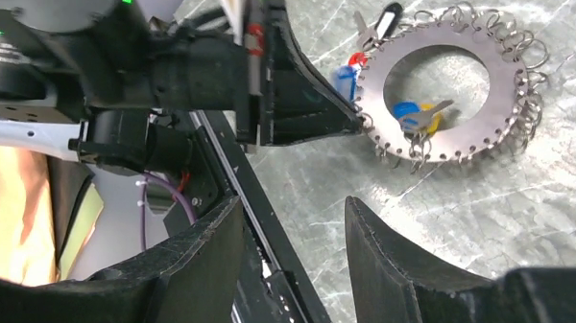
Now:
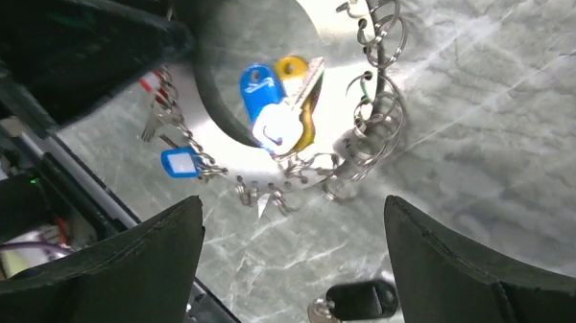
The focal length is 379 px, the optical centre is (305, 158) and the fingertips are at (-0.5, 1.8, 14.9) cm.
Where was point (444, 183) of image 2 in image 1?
[537, 216]
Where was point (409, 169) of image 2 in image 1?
[516, 202]
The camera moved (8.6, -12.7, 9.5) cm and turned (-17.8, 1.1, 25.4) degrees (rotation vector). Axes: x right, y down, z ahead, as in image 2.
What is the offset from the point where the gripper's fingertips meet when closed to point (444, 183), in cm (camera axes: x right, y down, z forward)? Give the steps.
In image 1: (537, 216)
Lens distortion: small
Corrected for the turn = (537, 216) rotated by (17.8, -1.1, -25.4) degrees = (513, -7)
Disparity in y = -7 - 183 = -190 px
Pixels from centre = -7 - 158 = -165 px
Depth = (focal length * move down - pixels from centre * move ahead) / disparity = (379 * (-12.7) - (-165) * 9.5) / (-190) = (-4813.3 - (-1567.5)) / (-190) = -3245.8 / (-190) = 17.1 cm
Right of the camera = (x - centre x) * depth / focal length = (444 - 305) * 17.1 / 379 = 6.3 cm
Down from the camera = (y - centre y) * depth / focal length = (183 - 158) * 17.1 / 379 = 1.1 cm
Offset = (right, down, depth) - fingertips = (6.3, 1.1, 17.1) - (-0.5, 1.8, 14.9) = (6.8, -0.7, 2.2) cm
Between the fingers? no
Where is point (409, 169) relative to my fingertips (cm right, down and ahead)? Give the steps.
In image 1: (516, 202)
Lens distortion: small
Corrected for the turn = (516, 202) rotated by (17.8, -1.1, -25.4) degrees = (489, -11)
Disparity in y = -11 - 169 = -180 px
Pixels from centre = -11 - 158 = -169 px
Depth = (focal length * move down - pixels from centre * move ahead) / disparity = (379 * (-12.7) - (-169) * 9.5) / (-180) = (-4813.3 - (-1605.5)) / (-180) = -3207.8 / (-180) = 17.8 cm
Right of the camera = (x - centre x) * depth / focal length = (409 - 305) * 17.8 / 379 = 4.9 cm
Down from the camera = (y - centre y) * depth / focal length = (169 - 158) * 17.8 / 379 = 0.5 cm
Offset = (right, down, depth) - fingertips = (4.9, 0.5, 17.8) - (-0.5, 1.8, 14.9) = (5.4, -1.3, 2.9) cm
Between the fingers? no
